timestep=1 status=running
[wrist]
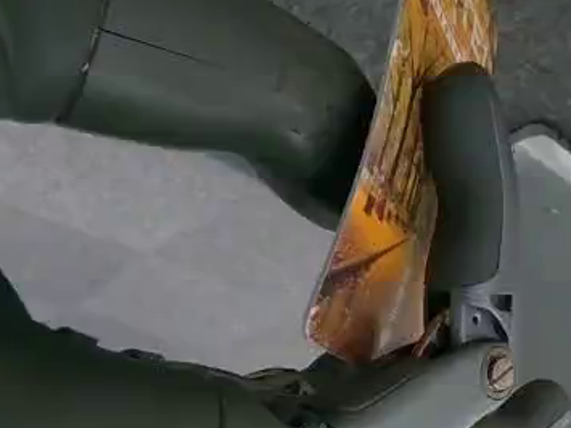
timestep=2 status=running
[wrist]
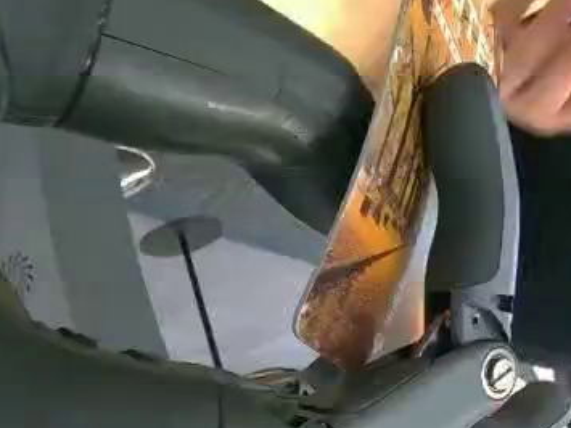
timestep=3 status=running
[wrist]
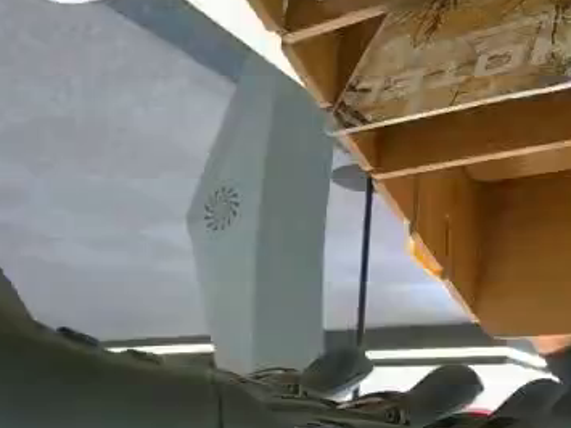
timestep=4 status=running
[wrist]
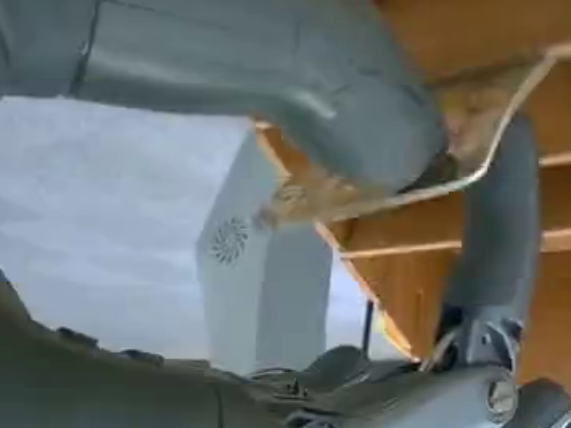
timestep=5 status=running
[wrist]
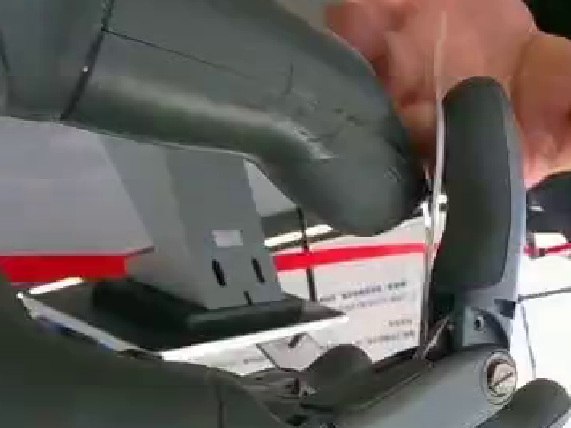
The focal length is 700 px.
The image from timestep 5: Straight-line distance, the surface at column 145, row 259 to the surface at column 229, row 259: 0.14 m.
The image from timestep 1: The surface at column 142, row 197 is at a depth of 1.67 m.
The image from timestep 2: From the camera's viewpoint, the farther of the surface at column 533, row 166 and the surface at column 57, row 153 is the surface at column 57, row 153.
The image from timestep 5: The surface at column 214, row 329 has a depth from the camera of 1.15 m.
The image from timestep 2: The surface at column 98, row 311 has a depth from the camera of 1.27 m.
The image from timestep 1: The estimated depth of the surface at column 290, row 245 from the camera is 1.81 m.
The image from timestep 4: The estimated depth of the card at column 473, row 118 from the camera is 0.14 m.
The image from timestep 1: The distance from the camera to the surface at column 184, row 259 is 1.94 m.
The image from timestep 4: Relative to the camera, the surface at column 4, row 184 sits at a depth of 2.87 m.
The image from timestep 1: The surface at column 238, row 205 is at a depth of 1.65 m.
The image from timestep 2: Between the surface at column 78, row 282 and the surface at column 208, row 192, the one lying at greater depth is the surface at column 208, row 192.
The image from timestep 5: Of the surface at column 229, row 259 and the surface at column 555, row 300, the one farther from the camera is the surface at column 555, row 300.
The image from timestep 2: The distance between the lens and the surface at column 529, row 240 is 0.79 m.
